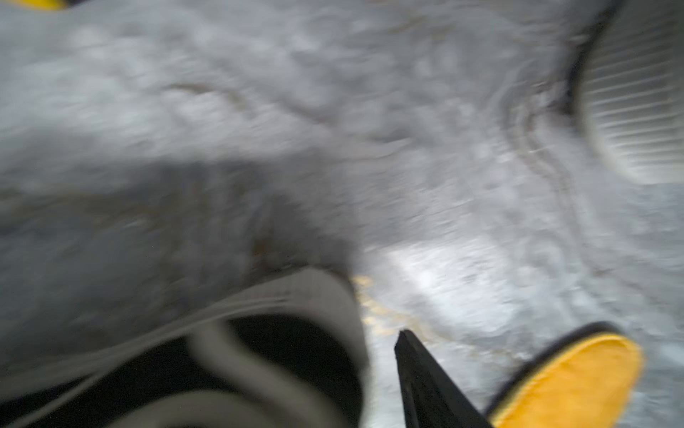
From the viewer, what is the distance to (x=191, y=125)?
115 millimetres

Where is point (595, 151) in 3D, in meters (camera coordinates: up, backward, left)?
(0.031, -0.138, -0.153)

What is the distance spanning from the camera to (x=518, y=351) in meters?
0.157

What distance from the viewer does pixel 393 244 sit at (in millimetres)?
136

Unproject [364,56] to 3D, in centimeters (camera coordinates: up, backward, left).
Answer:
(7.0, -11.7, -1.6)

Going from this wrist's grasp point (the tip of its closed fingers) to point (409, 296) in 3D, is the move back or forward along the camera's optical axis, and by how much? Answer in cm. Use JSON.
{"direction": "forward", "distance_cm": 4.7}

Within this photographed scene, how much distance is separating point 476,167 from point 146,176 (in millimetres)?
171

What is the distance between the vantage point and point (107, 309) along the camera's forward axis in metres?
0.125

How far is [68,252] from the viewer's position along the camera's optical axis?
119mm

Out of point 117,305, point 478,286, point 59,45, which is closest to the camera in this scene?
point 59,45

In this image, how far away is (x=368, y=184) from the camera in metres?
0.128

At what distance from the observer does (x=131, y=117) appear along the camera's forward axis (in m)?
0.112

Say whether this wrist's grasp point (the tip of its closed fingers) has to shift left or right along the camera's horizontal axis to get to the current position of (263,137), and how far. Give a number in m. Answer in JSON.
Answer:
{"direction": "left", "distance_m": 0.034}

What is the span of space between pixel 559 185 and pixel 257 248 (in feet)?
0.580

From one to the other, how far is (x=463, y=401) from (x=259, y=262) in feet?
0.333

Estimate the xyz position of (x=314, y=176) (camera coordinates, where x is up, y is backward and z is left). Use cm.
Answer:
(1.6, -12.5, 0.9)

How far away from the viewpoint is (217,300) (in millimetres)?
130

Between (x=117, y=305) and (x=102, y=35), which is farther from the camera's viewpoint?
(x=117, y=305)

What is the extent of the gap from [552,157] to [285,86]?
0.501 ft

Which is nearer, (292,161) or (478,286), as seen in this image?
(292,161)

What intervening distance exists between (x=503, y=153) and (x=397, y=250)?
0.254 ft

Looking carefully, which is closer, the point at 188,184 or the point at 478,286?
the point at 188,184

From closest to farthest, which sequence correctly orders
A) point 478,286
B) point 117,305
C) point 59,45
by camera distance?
point 59,45
point 117,305
point 478,286

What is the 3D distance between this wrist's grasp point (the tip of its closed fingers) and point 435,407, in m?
0.041

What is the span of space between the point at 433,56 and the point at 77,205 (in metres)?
0.188

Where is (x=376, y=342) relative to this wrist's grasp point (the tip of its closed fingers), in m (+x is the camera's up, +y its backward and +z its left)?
(-0.024, -0.050, -0.027)

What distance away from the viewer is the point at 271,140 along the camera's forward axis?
0.393ft
